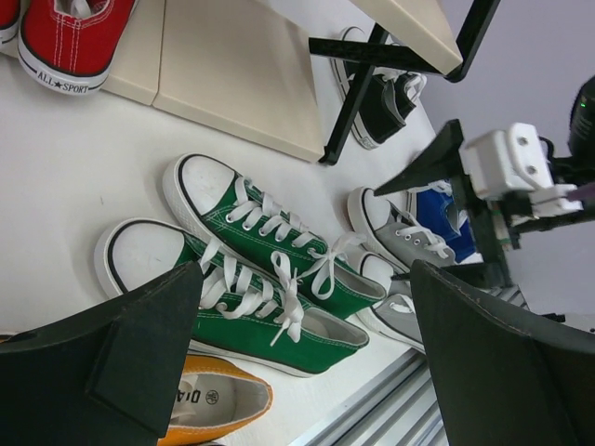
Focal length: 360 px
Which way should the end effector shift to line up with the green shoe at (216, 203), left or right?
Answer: Left
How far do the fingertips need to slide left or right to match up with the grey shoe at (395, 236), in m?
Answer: 0.128 meters to the right
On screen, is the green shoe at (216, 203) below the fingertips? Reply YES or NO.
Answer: NO
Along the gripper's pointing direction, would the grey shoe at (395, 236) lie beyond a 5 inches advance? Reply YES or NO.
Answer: YES
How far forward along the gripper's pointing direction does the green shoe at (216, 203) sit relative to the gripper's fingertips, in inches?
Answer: Approximately 6.1 inches
